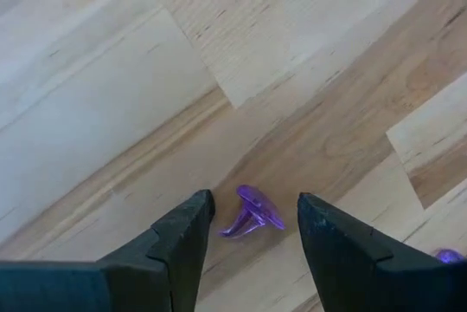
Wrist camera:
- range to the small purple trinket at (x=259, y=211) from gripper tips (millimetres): 5
